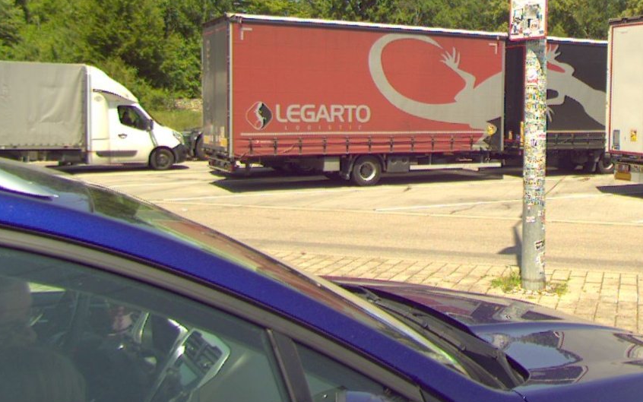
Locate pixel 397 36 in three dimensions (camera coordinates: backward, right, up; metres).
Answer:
(-19.11, 1.99, 4.08)

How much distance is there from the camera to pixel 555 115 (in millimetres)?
21277

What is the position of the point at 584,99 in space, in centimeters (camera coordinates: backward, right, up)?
(-2169, 797, 294)

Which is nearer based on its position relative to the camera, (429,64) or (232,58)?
(232,58)

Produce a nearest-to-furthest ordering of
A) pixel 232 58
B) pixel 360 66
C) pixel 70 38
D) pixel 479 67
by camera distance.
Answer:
pixel 232 58 → pixel 360 66 → pixel 479 67 → pixel 70 38

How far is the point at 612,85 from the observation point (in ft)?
54.7

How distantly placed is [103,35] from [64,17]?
7.12 metres

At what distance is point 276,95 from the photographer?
1810 centimetres

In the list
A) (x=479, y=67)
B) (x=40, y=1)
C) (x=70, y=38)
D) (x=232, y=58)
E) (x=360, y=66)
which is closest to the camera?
(x=232, y=58)

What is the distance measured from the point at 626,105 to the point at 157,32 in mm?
30152

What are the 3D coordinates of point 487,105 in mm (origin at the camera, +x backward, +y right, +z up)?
(-20331, 4637, 2555)

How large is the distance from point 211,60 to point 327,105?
2.97m

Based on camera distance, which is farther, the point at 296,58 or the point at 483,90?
the point at 483,90

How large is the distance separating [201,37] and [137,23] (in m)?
20.1

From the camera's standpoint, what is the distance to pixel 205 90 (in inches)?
759

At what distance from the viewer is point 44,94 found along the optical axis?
2301 centimetres

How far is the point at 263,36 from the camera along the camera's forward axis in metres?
17.8

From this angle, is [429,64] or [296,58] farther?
[429,64]

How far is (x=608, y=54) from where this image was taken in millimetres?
16652

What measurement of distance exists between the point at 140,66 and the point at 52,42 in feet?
14.3

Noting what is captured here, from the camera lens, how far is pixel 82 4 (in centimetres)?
3927

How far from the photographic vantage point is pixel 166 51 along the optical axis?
42867mm

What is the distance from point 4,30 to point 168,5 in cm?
902
